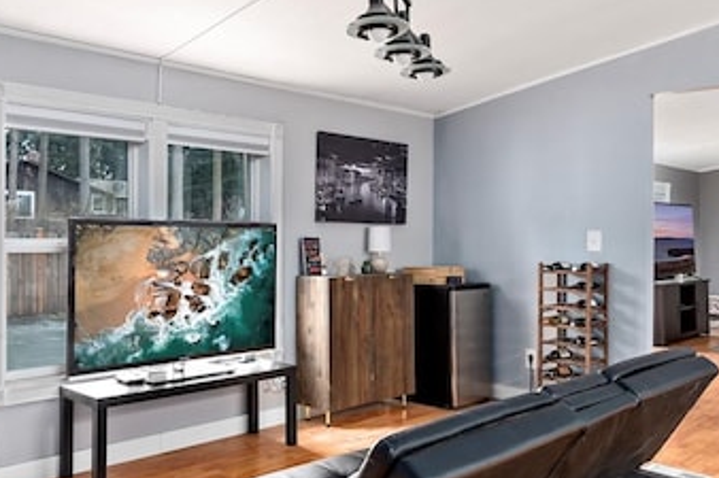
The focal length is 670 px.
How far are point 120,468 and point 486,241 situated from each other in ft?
10.9

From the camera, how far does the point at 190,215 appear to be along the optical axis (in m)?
4.16

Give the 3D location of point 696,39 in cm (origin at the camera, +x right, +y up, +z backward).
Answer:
(222, 133, -462)

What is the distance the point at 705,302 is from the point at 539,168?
5.17 meters

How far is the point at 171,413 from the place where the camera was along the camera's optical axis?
13.0 feet

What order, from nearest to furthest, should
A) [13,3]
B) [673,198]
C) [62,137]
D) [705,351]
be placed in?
[13,3] → [62,137] → [705,351] → [673,198]

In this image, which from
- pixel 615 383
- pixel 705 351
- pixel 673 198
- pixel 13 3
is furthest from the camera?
pixel 673 198

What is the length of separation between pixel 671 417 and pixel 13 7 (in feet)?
10.9

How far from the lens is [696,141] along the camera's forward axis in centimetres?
804

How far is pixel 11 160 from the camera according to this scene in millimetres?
3404

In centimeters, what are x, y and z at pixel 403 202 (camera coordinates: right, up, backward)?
(34, 30, -555)

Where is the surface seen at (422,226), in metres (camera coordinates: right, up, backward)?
(0.52, 0.11, -5.77)

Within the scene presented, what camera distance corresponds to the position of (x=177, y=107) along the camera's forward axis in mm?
3970

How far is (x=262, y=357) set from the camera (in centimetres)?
428

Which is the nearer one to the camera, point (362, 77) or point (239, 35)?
point (239, 35)

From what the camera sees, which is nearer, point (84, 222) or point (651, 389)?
point (651, 389)

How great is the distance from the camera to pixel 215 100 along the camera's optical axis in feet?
13.8

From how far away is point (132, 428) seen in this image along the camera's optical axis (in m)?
3.76

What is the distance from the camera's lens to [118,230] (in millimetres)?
3428

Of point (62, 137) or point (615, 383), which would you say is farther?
point (62, 137)

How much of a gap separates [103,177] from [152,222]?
0.47 meters

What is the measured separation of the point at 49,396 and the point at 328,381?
177 centimetres

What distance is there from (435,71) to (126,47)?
1920mm
